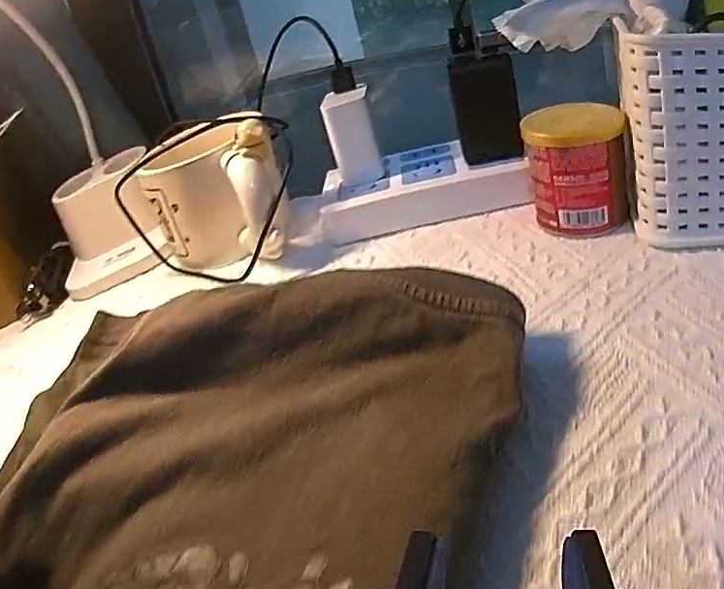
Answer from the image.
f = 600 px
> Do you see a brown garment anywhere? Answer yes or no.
yes
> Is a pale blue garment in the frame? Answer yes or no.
no
